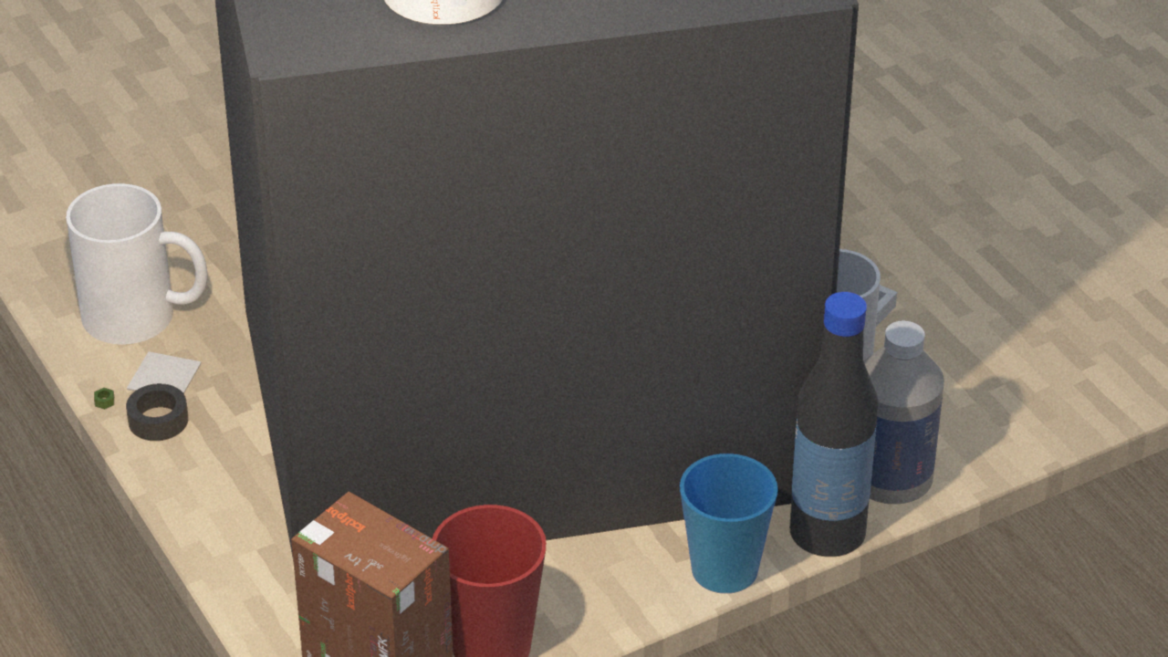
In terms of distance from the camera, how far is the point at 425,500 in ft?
7.187

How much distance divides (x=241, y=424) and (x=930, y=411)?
1.836ft

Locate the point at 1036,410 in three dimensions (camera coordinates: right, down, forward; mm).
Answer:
(370, 67, 2361)

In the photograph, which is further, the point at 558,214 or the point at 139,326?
the point at 139,326

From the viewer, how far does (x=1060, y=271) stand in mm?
2495

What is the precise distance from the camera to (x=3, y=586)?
11.212 ft

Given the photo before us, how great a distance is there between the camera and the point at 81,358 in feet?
7.898

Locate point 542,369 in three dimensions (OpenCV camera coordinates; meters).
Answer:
(-0.031, 0.030, 2.128)

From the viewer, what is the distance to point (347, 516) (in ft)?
6.738

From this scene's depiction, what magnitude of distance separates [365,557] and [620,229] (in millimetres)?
295

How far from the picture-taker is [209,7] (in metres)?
2.795

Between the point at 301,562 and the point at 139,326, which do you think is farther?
the point at 139,326

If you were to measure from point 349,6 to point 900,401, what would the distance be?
542mm

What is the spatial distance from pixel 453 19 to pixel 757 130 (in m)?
0.235

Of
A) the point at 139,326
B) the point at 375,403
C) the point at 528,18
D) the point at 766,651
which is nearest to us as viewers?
the point at 528,18

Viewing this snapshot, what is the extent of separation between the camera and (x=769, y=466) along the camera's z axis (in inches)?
88.39

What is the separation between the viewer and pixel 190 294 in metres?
2.416
